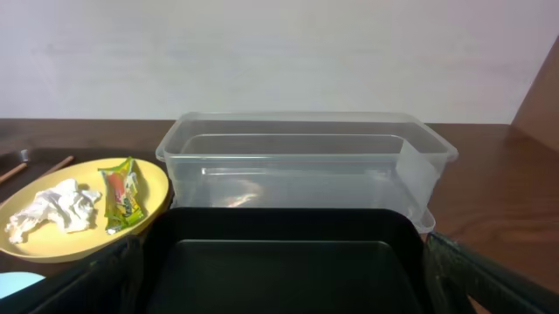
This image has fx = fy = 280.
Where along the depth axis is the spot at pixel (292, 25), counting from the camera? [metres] 0.526 metres.
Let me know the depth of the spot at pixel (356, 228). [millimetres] 309 millimetres.
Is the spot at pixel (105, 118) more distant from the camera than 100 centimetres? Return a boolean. False
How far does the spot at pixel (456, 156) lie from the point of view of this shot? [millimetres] 292 millimetres.
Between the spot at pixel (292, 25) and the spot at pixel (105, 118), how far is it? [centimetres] 43.9 centimetres.
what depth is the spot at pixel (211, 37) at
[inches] 21.0 inches.
